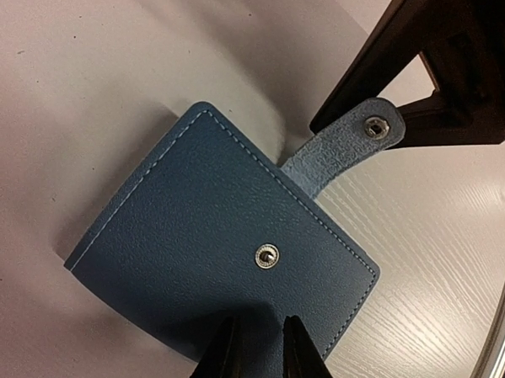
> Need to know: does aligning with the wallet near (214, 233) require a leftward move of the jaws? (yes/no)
yes
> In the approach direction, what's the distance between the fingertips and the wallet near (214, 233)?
1.3 cm
